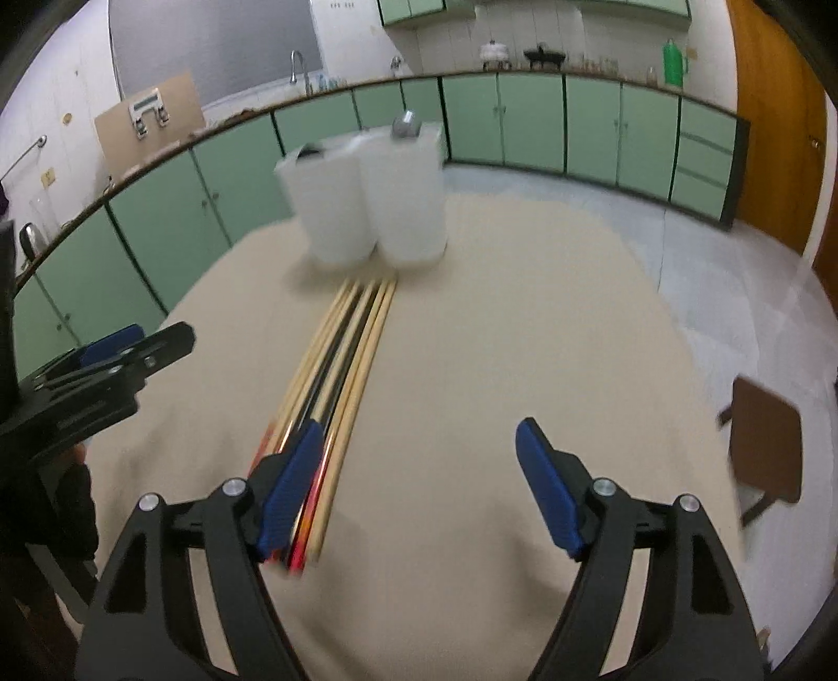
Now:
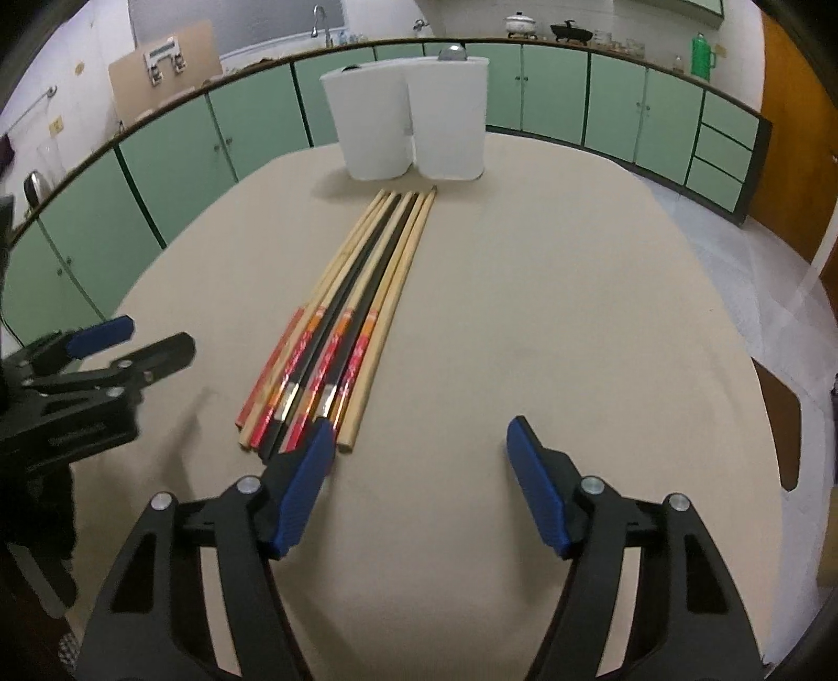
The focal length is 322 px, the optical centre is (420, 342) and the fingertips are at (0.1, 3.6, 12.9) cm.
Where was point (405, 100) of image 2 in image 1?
[361, 188]
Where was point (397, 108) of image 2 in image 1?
[354, 196]
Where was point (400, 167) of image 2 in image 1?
[365, 250]
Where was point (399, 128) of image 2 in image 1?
[358, 214]
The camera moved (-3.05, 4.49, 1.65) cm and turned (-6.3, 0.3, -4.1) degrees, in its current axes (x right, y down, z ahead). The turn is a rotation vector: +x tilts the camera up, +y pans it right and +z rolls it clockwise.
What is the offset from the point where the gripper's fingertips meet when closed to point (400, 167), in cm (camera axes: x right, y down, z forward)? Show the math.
Match in image 1: (365, 250)
Lens distortion: too large to triangulate
Depth ≈ 29.0 cm
Right of the camera ≈ -2.0 cm
Down from the camera ≈ -17.7 cm
Offset = (right, down, depth) - fingertips = (-2.0, -17.7, 29.0) - (0.1, 3.6, 12.9) = (-2.1, -21.3, 16.1) cm
If I closed now, would that point be between the fingertips? no
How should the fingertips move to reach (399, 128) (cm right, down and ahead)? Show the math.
Match in image 1: (358, 214)
Lens distortion: too large to triangulate
Depth ≈ 25.2 cm
Right of the camera ≈ -2.0 cm
Down from the camera ≈ -20.1 cm
Offset = (right, down, depth) - fingertips = (-2.0, -20.1, 25.2) - (0.1, 3.6, 12.9) = (-2.1, -23.7, 12.3) cm
If I closed now, would that point be between the fingertips? no
